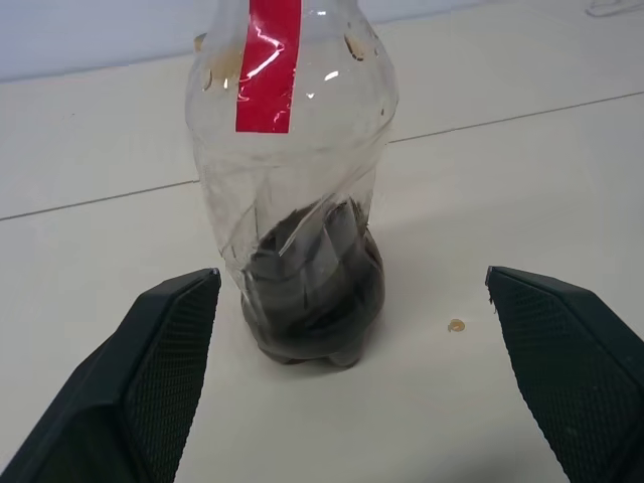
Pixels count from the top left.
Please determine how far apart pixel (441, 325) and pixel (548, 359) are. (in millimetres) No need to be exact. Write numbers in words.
One hundred thirteen millimetres.

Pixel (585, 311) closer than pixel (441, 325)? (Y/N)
Y.

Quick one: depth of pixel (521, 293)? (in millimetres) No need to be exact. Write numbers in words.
Eighty-seven millimetres.

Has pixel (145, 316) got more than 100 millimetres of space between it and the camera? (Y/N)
N.

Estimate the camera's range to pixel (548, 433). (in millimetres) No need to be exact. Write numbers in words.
Seventy-eight millimetres.

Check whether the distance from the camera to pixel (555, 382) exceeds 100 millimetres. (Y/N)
N.

